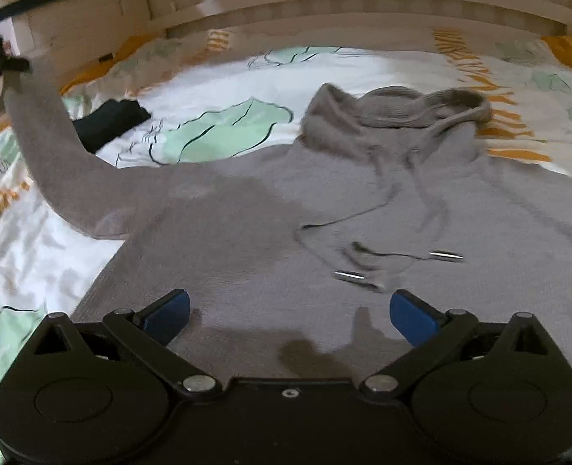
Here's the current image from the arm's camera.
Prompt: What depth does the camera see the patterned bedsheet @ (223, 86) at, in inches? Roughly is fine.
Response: 23

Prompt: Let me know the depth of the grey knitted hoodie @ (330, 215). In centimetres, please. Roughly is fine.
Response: 24

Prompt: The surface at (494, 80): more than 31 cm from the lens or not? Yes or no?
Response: yes

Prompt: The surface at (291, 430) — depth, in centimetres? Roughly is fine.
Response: 5

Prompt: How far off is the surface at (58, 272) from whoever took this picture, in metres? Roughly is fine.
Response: 0.25

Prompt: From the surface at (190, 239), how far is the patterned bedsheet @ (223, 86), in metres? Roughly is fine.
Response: 0.47

